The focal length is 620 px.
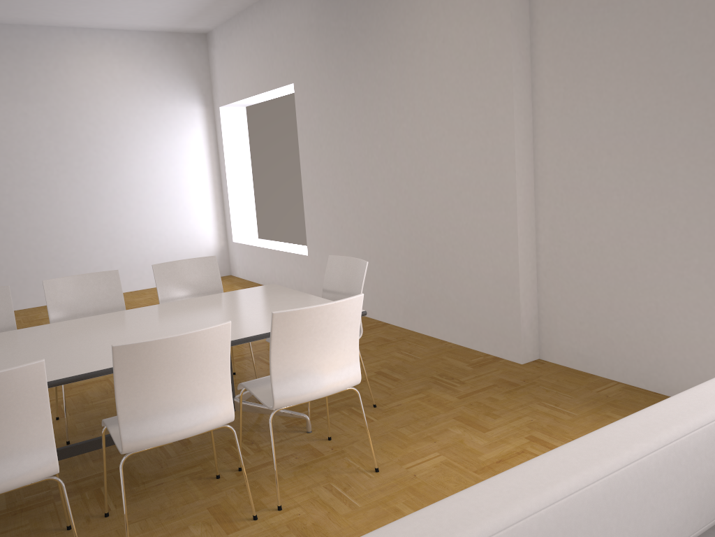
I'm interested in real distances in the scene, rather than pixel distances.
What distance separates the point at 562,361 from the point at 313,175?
3439 millimetres

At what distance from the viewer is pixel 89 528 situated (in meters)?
2.79

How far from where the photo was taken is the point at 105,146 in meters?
8.24

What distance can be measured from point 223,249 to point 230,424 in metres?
5.69

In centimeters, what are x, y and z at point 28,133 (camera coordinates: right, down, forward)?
(-411, -152, 774)

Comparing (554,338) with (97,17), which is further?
(97,17)

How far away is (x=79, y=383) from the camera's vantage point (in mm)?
4805

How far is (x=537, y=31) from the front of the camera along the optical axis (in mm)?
4216

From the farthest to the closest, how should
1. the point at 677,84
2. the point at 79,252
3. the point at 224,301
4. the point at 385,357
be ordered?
the point at 79,252 > the point at 385,357 > the point at 224,301 > the point at 677,84

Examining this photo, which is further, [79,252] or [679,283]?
[79,252]

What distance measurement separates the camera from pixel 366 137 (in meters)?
5.81

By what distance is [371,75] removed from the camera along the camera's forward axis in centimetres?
560

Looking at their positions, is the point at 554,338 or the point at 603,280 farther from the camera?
the point at 554,338

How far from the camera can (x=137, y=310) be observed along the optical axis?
3.87 meters

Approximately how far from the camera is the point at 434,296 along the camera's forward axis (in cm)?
527

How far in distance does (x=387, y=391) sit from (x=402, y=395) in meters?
0.13

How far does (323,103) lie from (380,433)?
3849 mm

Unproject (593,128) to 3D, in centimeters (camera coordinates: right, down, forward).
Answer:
(151, -81, 395)

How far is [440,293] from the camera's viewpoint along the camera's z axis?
5.19 metres

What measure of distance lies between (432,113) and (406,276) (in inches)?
57.9

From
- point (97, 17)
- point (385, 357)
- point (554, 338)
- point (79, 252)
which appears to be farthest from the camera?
point (79, 252)

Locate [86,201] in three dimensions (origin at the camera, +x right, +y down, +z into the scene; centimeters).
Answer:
(-358, -72, 817)

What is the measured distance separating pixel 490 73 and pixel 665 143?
133 centimetres
